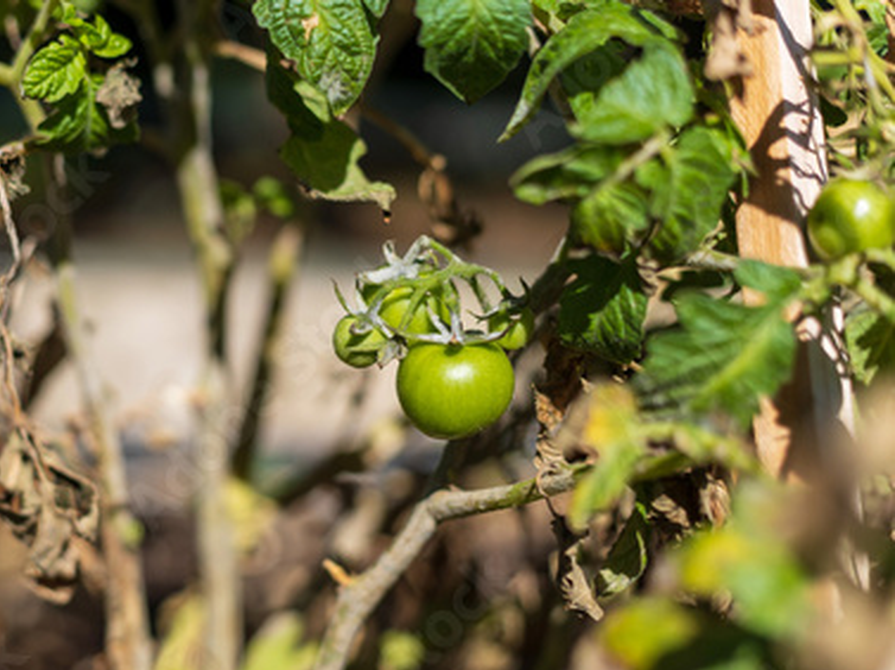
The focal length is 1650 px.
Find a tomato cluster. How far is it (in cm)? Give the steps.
Pixel: (435, 343)
Opposite edges: (362, 276), (509, 405)
Size in the image = √((509 − 362)² + (405 − 276)²) = 196 px
True size ≈ 5.6 cm
Depth = focal length × true size ÷ size in the image = 1650 × 5.6 ÷ 196 = 47.1 cm
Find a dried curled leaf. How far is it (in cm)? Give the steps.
Pixel: (48, 514)
Opposite edges: (20, 428), (70, 597)
Size in the image = √((70 − 20)² + (597 − 428)²) = 176 px
True size ≈ 6.1 cm
Depth = focal length × true size ÷ size in the image = 1650 × 6.1 ÷ 176 = 57.2 cm
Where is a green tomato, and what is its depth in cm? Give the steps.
Pixel: (454, 388)
Opposite edges: (397, 393), (513, 381)
Size in the image = √((513 − 397)² + (393 − 381)²) = 117 px
True size ≈ 3.3 cm
Depth = focal length × true size ÷ size in the image = 1650 × 3.3 ÷ 117 = 46.5 cm
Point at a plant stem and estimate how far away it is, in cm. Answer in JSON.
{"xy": [397, 566], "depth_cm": 53.3}
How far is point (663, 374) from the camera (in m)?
0.40
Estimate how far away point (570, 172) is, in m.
0.41
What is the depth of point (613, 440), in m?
0.39
